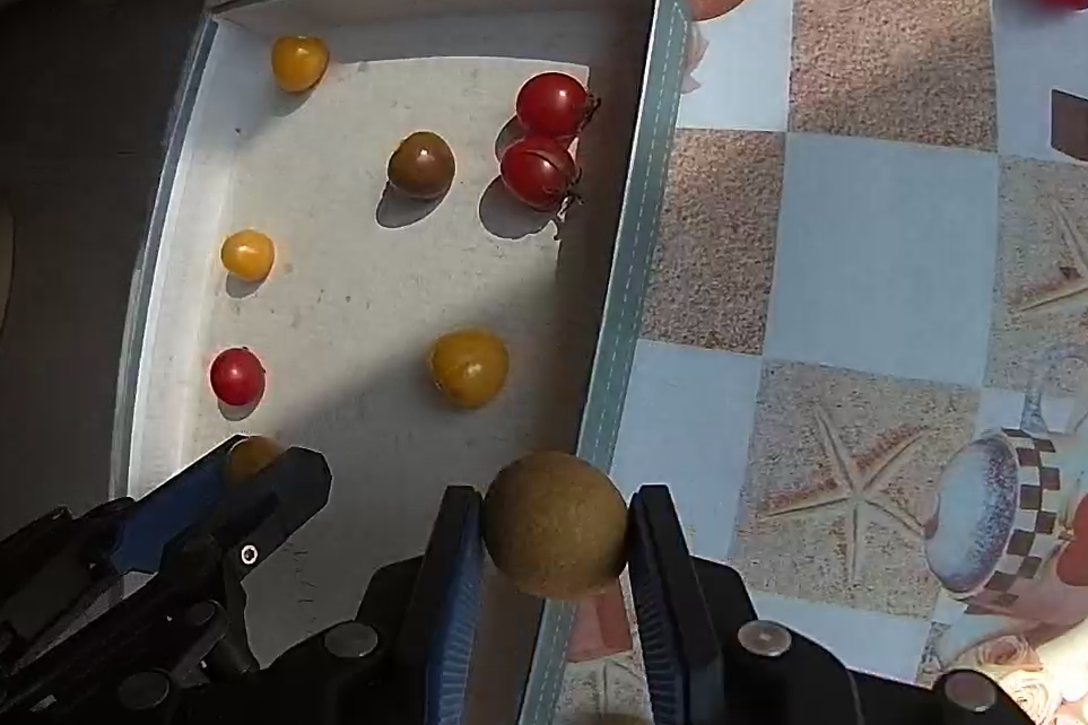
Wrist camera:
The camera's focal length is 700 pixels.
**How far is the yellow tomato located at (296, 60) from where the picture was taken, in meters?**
~0.252 m

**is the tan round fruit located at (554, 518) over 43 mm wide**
nope

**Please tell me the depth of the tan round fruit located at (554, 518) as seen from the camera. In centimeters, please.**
~10.6 cm

